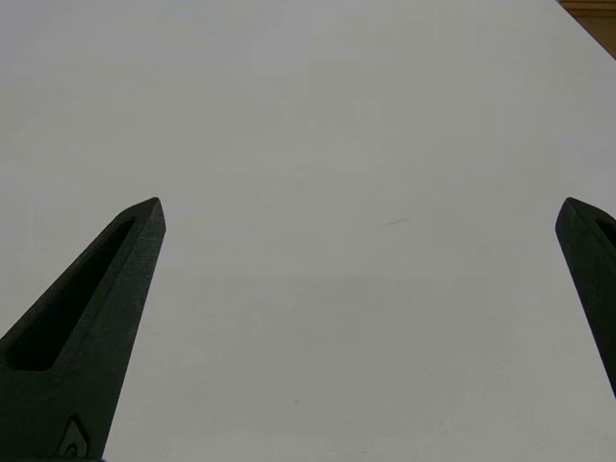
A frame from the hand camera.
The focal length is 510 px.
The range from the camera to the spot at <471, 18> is 55.4 centimeters.
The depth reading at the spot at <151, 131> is 39.6 centimeters.
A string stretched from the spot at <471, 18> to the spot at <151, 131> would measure 37.0 centimeters.
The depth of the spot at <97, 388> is 9.2 centimeters.
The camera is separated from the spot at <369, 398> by 24.0 centimeters.
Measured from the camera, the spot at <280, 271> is 29.5 centimeters away.
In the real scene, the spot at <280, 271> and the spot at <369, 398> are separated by 9.0 centimeters, point to point.
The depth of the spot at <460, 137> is 39.1 centimeters.
